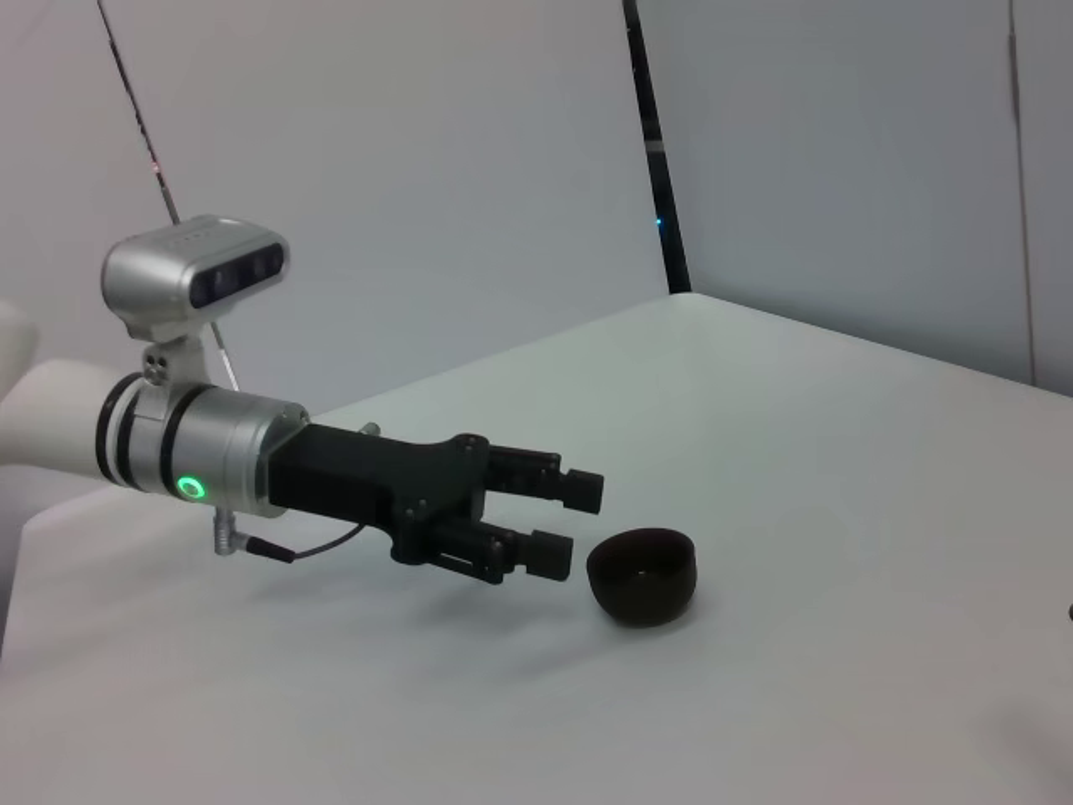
the teacup width across - 2 in
